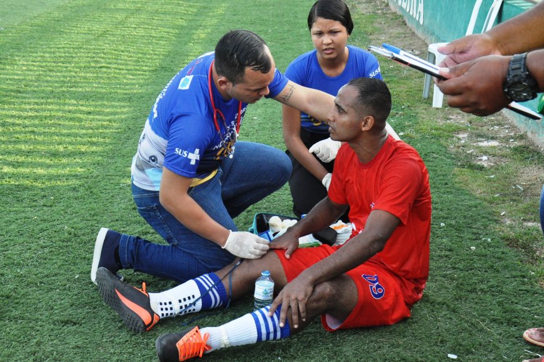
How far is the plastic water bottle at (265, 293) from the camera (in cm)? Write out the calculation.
Edges: (265, 270), (262, 307)
Actual size ~ 18.1 cm
Apparent size = sqrt((265 - 262)**2 + (307 - 270)**2) = 37 px
Focal length ~ 590 px
Distance = focal length * actual size / apparent size = 590 * 18.1 / 37 = 288.6 cm
